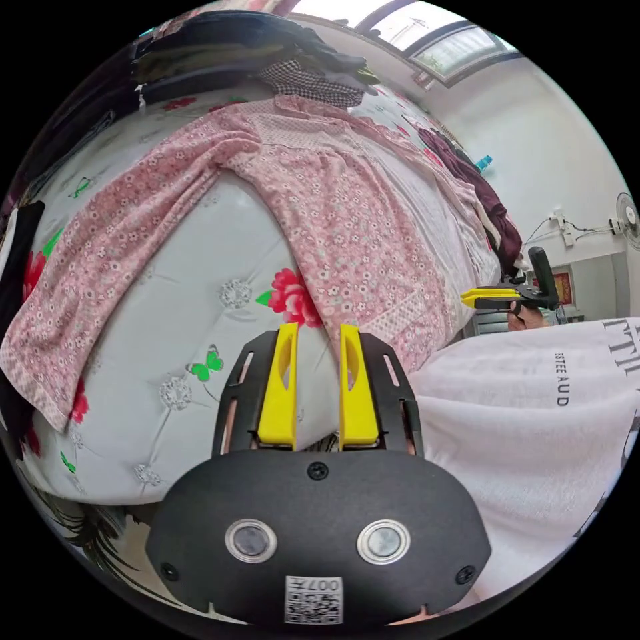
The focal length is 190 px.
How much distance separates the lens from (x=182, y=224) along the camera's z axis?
0.499ft

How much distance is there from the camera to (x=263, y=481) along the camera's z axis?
0.042 m

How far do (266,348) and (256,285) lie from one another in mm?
107

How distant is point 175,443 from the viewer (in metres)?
0.124

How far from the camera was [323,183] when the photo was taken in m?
0.230

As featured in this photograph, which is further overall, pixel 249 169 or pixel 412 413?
pixel 249 169

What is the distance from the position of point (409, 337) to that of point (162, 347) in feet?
0.983

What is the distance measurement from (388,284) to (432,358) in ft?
0.502

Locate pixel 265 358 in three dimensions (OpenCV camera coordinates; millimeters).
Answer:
(-29, 17, 91)

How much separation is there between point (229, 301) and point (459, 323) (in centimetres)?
40.7

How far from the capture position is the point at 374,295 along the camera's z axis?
0.239 m

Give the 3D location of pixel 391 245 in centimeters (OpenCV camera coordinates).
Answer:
(11.0, -12.7, 26.9)

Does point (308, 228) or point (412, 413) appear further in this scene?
point (308, 228)

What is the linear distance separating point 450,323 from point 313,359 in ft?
0.927

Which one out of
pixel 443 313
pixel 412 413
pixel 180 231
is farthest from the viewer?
pixel 443 313

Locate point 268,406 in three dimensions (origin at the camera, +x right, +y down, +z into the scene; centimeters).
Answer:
(-2.2, 3.3, 7.1)

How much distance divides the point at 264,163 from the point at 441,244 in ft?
1.231

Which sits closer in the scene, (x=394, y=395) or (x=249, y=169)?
(x=394, y=395)

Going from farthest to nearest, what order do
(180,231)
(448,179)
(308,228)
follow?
(448,179) > (308,228) > (180,231)

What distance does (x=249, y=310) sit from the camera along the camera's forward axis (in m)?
0.177

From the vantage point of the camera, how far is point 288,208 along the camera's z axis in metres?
0.203

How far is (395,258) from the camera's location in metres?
0.267

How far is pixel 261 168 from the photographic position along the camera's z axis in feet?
0.625
